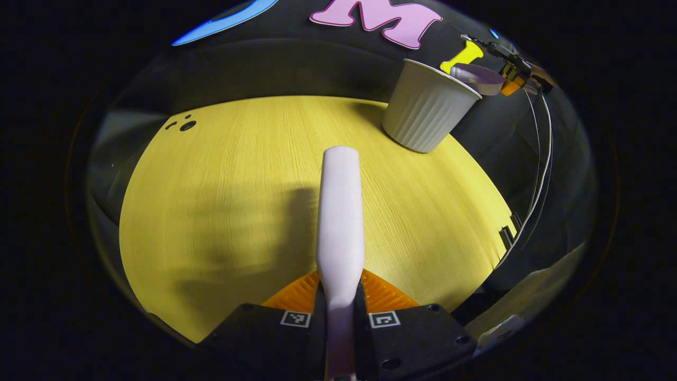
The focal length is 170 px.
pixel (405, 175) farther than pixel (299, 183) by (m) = 0.07
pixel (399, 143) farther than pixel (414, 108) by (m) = 0.09
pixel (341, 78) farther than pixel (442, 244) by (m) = 0.11
